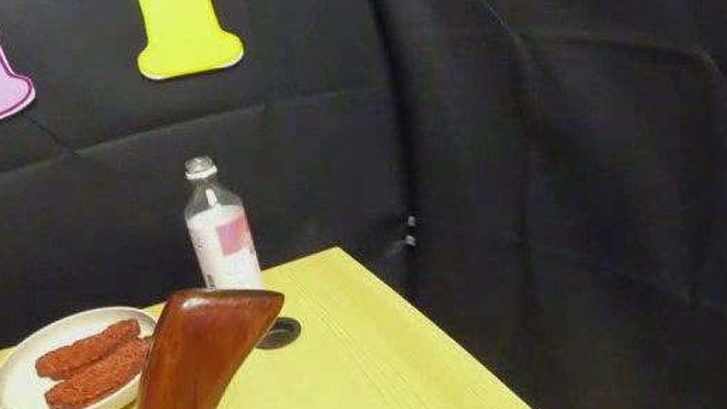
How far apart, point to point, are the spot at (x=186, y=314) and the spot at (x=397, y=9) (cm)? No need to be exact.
80 cm

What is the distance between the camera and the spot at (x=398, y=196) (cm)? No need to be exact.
85 cm

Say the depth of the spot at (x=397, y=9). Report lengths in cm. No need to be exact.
76 cm

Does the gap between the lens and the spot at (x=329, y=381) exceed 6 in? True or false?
true

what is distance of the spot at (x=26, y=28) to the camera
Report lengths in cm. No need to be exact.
46 cm

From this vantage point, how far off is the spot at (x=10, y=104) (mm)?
460 mm

